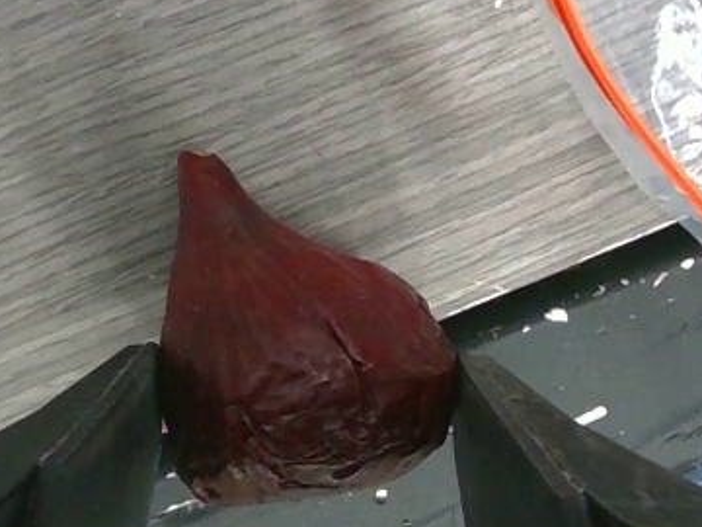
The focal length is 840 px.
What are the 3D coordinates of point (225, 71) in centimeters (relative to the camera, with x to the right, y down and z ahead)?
(-2.2, -3.4, 14.7)

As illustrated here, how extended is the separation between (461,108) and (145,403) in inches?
3.10

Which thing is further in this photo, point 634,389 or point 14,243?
point 634,389

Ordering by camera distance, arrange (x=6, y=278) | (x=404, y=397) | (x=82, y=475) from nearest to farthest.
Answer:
(x=82, y=475), (x=404, y=397), (x=6, y=278)

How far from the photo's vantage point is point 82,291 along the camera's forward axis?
156 mm

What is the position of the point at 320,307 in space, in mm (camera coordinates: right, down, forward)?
(-5, 7, 131)

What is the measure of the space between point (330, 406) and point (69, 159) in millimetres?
64

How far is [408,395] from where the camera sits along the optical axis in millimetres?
130

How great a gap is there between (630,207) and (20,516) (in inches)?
5.42

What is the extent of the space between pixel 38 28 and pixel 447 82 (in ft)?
0.24

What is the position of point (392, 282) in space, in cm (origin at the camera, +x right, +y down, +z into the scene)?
(0.7, 0.3, 14.2)

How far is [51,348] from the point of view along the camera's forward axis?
158mm

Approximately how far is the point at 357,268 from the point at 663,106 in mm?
75

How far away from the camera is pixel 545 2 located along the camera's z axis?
156 mm

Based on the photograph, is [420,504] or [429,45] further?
[420,504]

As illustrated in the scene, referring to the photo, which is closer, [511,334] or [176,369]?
[176,369]

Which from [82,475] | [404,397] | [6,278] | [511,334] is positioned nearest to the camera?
[82,475]

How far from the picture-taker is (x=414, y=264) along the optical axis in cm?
17.0

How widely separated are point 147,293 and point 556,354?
90mm

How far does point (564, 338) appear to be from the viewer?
0.19 metres

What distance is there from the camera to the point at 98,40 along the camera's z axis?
0.458 feet

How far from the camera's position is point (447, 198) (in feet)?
0.55

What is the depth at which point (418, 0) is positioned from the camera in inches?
5.91
